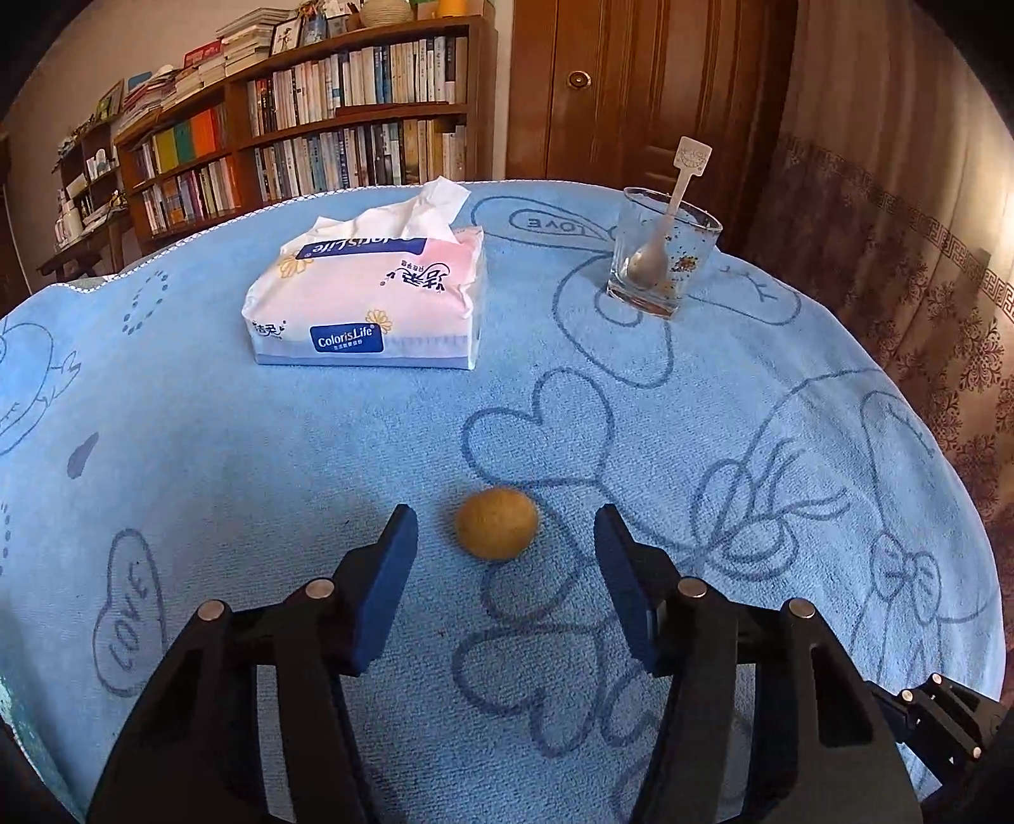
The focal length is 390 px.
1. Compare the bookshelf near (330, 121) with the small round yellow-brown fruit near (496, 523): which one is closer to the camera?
The small round yellow-brown fruit.
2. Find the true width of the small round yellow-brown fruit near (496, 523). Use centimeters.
3.0 cm.
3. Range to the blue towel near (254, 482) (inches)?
5.7 in.
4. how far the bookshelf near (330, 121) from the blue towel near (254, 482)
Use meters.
1.175 m.
